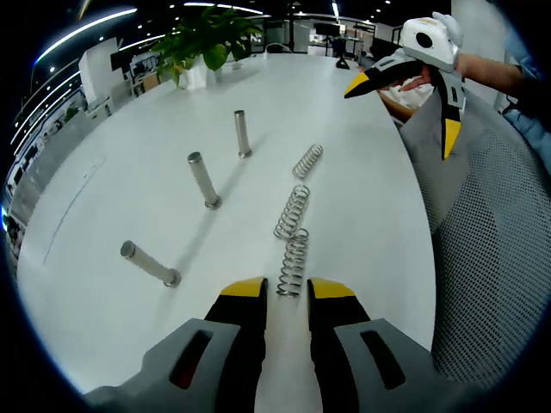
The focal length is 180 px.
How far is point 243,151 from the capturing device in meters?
0.216

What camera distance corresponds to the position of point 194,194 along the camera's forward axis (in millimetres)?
184

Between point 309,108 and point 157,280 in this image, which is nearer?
point 157,280

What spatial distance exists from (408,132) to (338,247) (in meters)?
0.267

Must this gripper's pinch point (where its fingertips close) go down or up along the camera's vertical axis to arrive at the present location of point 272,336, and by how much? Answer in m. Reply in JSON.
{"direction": "down", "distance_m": 0.036}

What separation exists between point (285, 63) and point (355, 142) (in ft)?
2.800

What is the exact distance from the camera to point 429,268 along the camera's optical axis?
123 millimetres

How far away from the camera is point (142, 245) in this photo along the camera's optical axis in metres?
0.142

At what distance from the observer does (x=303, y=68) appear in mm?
661

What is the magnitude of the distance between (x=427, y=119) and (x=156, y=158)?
17.88 inches

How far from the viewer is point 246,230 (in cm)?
15.7

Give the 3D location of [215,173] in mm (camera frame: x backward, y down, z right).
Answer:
(-205, -33, -79)

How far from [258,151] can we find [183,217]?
0.406ft

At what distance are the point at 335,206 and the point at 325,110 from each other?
23.7 cm

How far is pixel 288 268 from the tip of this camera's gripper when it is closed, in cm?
1.8

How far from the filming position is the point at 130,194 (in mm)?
188

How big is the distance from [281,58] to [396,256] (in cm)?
127.2

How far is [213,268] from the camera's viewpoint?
0.438 ft

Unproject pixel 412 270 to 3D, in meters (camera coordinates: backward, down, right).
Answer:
(-0.124, 0.063, 0.117)

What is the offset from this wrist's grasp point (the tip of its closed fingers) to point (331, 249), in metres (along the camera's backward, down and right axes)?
(-0.029, -0.019, 0.037)

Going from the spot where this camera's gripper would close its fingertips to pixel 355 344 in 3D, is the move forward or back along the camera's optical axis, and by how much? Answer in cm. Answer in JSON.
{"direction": "back", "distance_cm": 7.0}

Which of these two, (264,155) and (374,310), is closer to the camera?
(374,310)

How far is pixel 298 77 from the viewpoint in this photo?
529 millimetres

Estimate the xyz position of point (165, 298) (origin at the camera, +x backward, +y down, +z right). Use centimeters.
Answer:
(-11.3, 8.2, -9.8)

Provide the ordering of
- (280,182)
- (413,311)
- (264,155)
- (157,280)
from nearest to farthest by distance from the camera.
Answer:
(413,311)
(157,280)
(280,182)
(264,155)

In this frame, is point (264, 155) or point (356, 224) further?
point (264, 155)

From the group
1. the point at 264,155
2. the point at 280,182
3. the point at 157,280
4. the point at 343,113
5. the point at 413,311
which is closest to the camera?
the point at 413,311
